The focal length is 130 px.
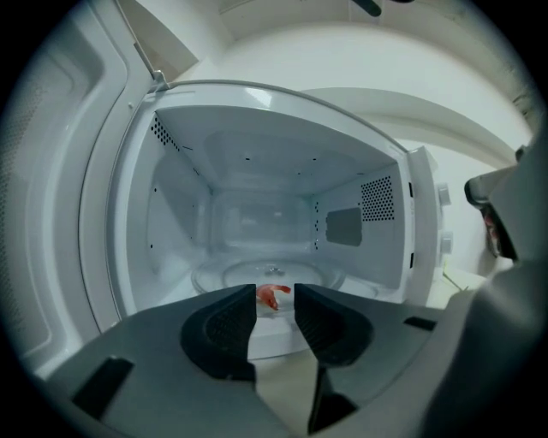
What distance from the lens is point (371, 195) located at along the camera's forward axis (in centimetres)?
18.1

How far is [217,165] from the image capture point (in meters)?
0.185

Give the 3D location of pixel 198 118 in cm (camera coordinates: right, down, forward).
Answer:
(-6.7, -8.9, 8.7)

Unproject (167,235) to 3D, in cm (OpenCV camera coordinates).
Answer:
(-14.3, 2.3, 14.2)

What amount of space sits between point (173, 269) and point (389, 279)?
11.99 inches

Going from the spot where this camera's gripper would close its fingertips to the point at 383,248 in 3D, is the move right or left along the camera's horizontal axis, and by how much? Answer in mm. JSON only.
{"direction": "right", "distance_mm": 152}

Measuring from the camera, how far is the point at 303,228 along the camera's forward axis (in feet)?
1.226

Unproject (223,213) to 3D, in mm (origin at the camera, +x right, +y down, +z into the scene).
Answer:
(-138, -14, 331)

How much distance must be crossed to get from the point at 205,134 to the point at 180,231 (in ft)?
0.508

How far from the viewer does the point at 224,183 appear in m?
0.275

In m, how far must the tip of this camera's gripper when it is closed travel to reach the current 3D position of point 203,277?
0.143

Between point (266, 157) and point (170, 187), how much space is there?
0.133m

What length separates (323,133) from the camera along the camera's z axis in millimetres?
110

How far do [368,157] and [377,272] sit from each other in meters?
0.169

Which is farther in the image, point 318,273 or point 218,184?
point 218,184

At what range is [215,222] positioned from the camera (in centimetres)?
32.4

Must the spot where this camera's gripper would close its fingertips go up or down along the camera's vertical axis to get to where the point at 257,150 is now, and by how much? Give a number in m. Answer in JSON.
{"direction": "up", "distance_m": 0.138}

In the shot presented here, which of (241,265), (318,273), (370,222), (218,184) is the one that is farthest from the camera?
(218,184)

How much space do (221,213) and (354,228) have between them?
31.3 centimetres

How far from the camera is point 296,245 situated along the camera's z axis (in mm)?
369

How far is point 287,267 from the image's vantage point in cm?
24.9

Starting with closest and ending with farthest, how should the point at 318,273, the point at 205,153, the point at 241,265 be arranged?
the point at 205,153 → the point at 318,273 → the point at 241,265

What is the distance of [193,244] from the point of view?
0.788 feet

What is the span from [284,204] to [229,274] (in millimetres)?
235

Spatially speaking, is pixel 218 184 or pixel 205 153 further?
pixel 218 184

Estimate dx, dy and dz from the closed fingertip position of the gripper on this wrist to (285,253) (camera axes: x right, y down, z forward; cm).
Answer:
(2.1, 4.2, 23.4)

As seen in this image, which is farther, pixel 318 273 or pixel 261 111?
pixel 318 273
